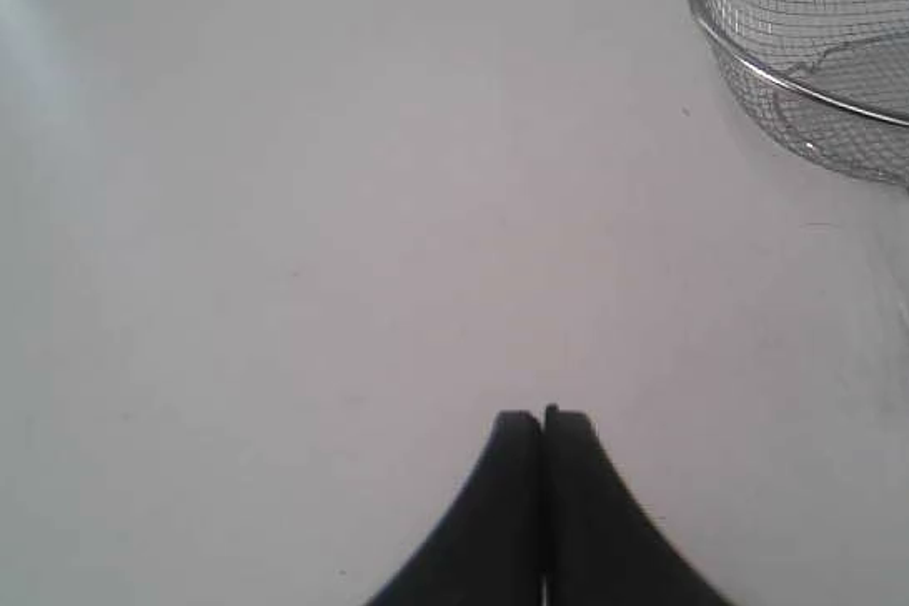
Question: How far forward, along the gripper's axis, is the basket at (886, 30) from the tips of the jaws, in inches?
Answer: 14.0 in

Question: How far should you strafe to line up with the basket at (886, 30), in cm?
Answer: right 18.9 cm

